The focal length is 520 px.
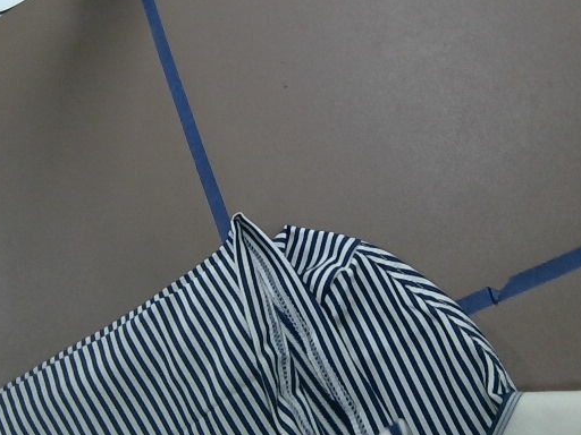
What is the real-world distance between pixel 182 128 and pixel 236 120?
0.042 m

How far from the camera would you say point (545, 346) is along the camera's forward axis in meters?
0.263

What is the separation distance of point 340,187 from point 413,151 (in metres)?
0.050

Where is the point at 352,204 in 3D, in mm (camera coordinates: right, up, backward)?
(38, 8, -321)

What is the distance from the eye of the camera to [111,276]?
351 millimetres

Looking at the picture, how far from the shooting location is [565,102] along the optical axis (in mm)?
306

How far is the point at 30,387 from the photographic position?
0.326 meters

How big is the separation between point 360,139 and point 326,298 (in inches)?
4.29

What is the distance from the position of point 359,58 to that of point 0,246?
29.0 cm

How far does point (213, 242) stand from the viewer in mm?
338

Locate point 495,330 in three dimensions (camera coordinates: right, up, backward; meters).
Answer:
(0.108, -0.059, -0.272)

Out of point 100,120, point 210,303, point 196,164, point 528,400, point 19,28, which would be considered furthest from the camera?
point 19,28

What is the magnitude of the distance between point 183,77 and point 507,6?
0.229 meters

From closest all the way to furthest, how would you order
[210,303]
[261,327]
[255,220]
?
[261,327]
[210,303]
[255,220]

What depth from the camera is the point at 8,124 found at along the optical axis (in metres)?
0.429

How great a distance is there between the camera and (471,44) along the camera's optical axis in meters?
0.337

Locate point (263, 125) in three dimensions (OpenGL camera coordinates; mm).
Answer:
(-18, 63, -360)

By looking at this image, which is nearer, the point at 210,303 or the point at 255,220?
the point at 210,303

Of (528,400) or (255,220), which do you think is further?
(255,220)

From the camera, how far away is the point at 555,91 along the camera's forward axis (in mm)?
310

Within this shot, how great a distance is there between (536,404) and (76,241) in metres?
0.302

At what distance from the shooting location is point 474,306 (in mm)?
279

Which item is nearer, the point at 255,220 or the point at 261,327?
the point at 261,327
